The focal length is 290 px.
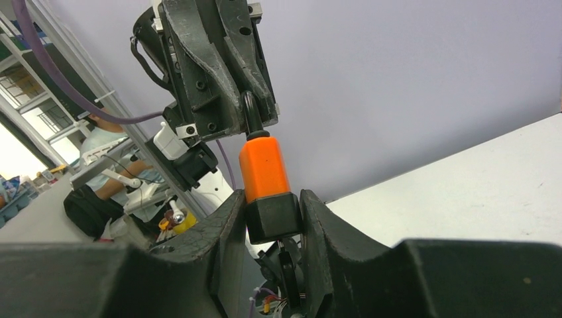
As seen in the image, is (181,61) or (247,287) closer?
(181,61)

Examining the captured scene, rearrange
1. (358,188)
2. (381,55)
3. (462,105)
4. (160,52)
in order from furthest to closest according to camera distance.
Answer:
(358,188), (462,105), (381,55), (160,52)

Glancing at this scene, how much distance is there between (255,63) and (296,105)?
58.2 centimetres

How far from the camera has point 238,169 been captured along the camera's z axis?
0.836 m

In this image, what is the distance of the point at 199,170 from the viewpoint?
564mm

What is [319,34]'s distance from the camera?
0.656m

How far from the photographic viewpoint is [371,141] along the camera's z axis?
2.615ft

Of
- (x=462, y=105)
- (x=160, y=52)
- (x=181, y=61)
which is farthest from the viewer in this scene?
(x=462, y=105)

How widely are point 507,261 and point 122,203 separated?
171.2 centimetres

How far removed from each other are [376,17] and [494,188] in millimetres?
460

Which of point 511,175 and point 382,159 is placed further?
point 382,159

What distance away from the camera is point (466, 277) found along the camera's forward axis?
0.031 meters

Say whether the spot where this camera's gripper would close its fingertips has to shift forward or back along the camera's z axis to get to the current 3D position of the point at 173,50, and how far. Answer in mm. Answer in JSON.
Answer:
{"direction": "forward", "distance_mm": 49}

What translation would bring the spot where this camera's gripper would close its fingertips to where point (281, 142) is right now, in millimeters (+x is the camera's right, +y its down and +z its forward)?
(11, -62, 645)

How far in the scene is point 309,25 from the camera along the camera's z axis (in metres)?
0.647

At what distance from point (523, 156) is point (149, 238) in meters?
2.630

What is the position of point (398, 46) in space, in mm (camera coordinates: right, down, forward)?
(282, -265, 673)

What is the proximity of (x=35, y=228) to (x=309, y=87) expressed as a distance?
2402mm

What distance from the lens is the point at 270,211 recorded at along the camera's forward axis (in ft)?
0.385

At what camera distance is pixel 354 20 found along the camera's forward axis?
64.3 cm

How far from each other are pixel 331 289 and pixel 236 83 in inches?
4.97

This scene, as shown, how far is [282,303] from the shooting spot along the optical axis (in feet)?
2.032

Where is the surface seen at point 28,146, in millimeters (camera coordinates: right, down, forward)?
(-2157, -108, 2449)

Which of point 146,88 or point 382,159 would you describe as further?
point 382,159

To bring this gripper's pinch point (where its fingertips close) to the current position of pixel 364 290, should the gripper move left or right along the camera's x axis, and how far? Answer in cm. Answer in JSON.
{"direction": "right", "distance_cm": 1.9}

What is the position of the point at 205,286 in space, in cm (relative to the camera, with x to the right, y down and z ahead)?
(-1.8, 3.2, 7.2)

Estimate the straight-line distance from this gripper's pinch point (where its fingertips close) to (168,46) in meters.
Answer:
0.132
